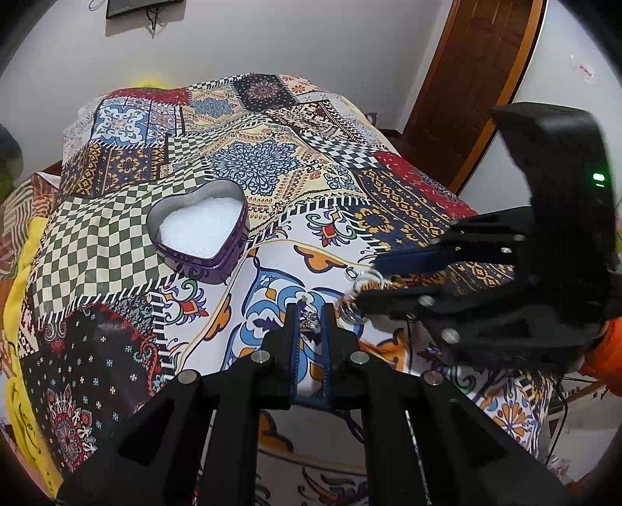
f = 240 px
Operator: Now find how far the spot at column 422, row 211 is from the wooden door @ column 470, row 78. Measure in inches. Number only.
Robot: 73.3
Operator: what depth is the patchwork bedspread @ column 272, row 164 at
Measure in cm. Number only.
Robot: 29.5
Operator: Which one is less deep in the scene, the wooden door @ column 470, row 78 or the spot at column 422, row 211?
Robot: spot at column 422, row 211
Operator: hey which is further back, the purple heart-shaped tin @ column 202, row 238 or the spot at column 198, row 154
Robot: spot at column 198, row 154
